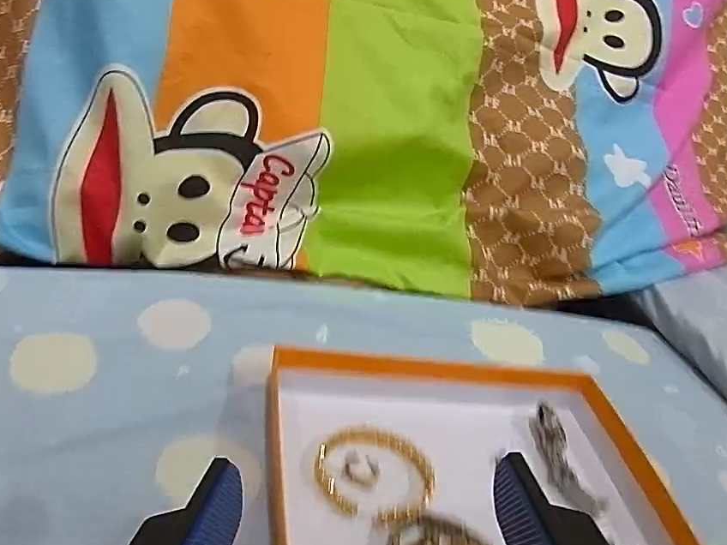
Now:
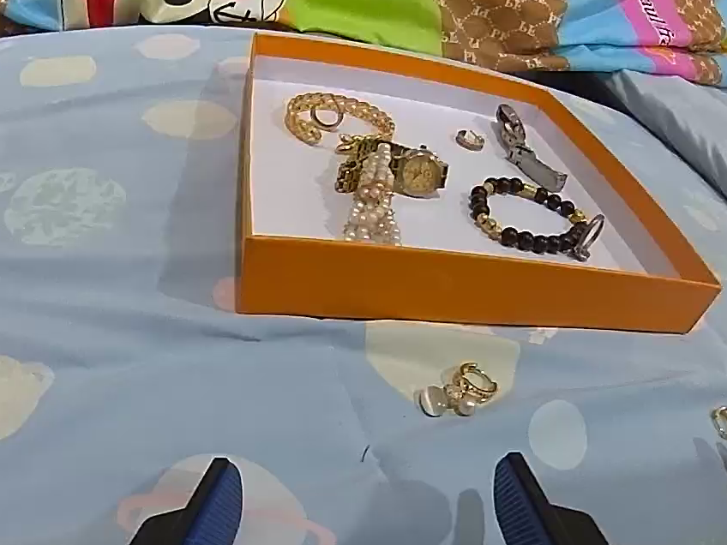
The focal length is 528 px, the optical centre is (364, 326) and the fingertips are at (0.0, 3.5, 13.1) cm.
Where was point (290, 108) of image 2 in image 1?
[321, 458]
